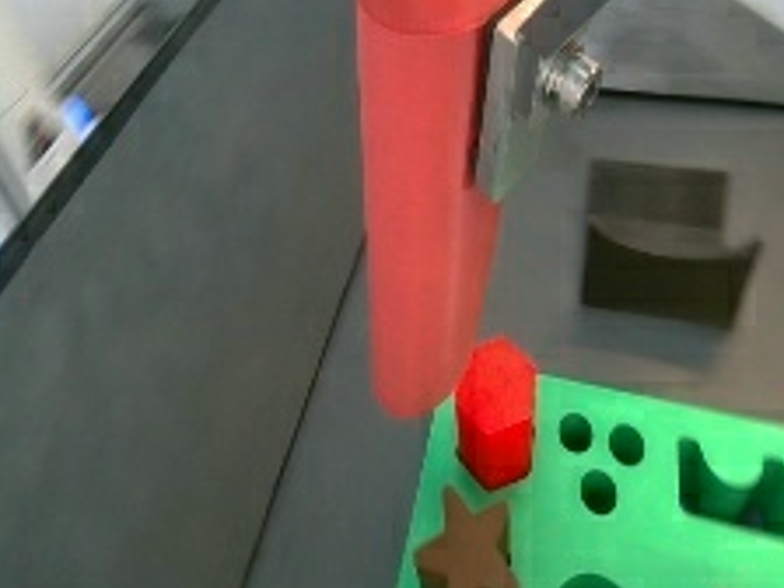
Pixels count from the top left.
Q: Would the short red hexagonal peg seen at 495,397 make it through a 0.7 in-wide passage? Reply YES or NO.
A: NO
